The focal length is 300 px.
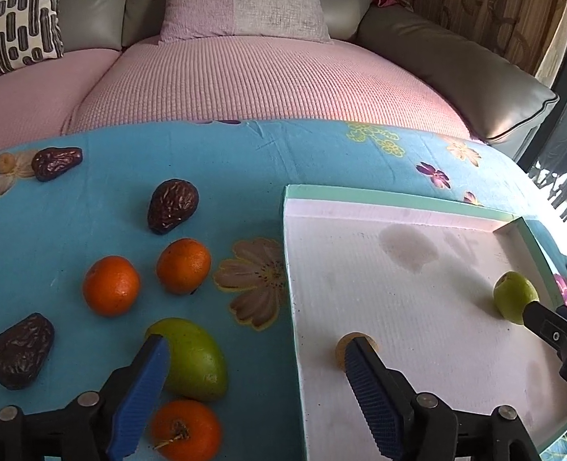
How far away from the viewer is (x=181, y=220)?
0.21 metres

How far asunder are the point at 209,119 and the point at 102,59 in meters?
0.51

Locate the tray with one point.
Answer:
(299, 304)

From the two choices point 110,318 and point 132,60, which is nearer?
point 110,318

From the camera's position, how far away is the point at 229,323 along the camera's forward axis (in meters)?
0.18

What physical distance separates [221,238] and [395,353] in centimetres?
14.9

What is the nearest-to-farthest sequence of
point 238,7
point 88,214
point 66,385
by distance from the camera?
1. point 66,385
2. point 88,214
3. point 238,7

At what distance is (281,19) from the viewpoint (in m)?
0.58

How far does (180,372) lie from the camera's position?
0.422 feet

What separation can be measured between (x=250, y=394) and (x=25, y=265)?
0.20 m

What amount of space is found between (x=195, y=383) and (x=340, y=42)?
868 mm

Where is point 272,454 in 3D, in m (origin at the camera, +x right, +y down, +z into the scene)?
(-0.003, 0.120, 0.129)

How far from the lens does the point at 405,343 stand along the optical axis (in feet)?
0.60

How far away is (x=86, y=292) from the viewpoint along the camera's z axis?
14.9cm

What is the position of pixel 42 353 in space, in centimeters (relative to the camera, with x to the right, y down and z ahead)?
(-14.5, 7.2, 12.7)

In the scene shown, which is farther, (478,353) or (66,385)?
(478,353)

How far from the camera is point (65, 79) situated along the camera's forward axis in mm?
433

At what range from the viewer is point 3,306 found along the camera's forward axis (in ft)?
0.47
